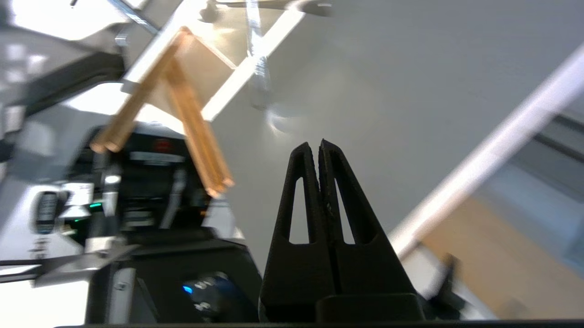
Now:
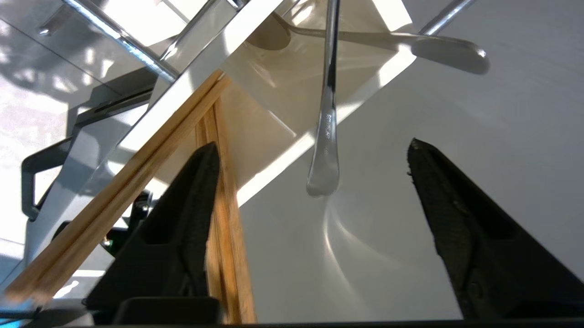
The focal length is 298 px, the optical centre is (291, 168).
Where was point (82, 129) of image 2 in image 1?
[32, 119]
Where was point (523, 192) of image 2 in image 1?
[363, 81]
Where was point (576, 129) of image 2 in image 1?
[382, 46]
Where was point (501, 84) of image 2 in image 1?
[351, 29]
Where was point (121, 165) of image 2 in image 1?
[126, 94]
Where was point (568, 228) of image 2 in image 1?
[381, 92]
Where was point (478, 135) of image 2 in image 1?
[342, 58]
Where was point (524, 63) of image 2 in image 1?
[361, 16]
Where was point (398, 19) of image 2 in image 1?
out of view
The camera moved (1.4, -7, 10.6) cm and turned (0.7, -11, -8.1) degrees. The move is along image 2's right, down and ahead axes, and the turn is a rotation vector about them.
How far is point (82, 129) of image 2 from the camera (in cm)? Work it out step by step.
In image 1: (32, 119)
Lens distortion: small
Corrected for the turn = (32, 119) rotated by (-0.7, 11, 8.1) degrees = (127, 101)
Parallax in x = 127 − 82 = 45 px
Pixels from centre = 127 − 291 = -164 px
Depth = (focal length × move right − pixels from centre × move ahead) / parallax = (298 × 1.4 − (-164) × 10.6) / 45 = (417.2 − (-1738.4)) / 45 = 2155.6 / 45 = 47.9 cm
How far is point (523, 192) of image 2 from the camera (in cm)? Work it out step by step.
In image 1: (363, 81)
Lens distortion: small
Corrected for the turn = (363, 81) rotated by (-0.7, 11, 8.1) degrees = (439, 95)
Parallax in y = 95 − 192 = -97 px
Pixels from centre = 95 − 168 = -73 px
Depth = (focal length × move down − pixels from centre × move ahead) / parallax = (298 × (-7) − (-73) × 10.6) / (-97) = (-2086 − (-773.8)) / (-97) = -1312.2 / (-97) = 13.5 cm
